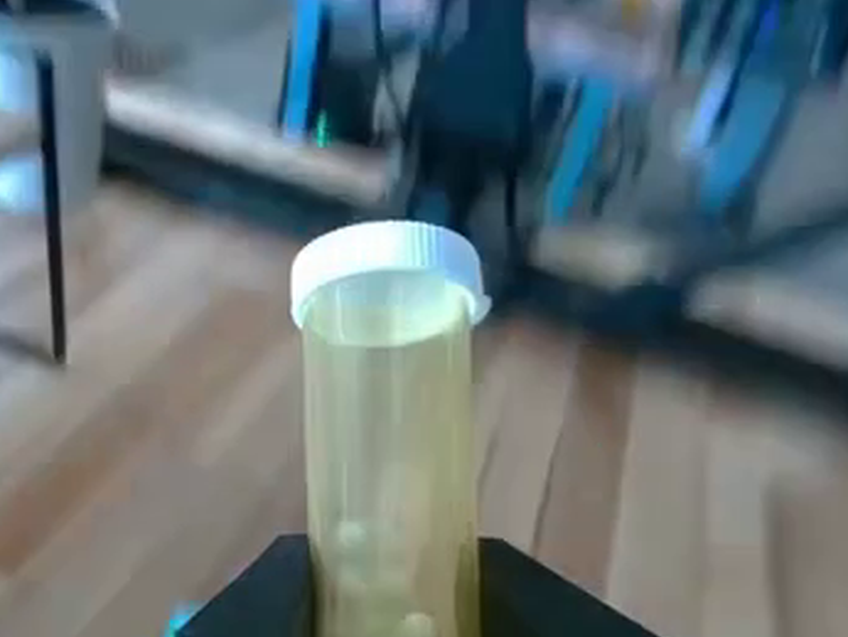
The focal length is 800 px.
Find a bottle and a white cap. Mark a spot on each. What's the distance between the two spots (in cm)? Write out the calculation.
Bottle: pixel (389, 296), depth ≈ 10.1 cm
White cap: pixel (379, 247), depth ≈ 10.3 cm
Difference across the image ≈ 0.7 cm
Depth difference = 10.3 − 10.1 = 0.2 cm
Straight-line distance = √(difference across the image² + depth difference²) = √(0.7² + 0.2²) = 0.7 cm
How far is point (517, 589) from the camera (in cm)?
8.8
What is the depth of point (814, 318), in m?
0.633
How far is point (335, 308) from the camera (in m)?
0.103
